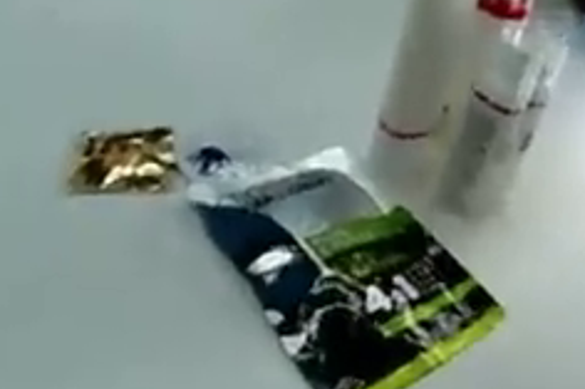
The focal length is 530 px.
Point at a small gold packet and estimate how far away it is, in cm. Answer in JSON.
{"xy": [122, 159], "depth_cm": 33.1}
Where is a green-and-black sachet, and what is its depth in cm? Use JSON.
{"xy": [350, 281], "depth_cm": 27.1}
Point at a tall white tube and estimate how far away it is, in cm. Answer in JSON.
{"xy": [422, 21], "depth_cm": 27.5}
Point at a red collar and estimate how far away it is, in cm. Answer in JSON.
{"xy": [504, 6], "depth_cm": 28.4}
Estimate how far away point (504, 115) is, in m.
0.272
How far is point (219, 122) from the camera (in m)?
0.375
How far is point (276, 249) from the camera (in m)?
0.284
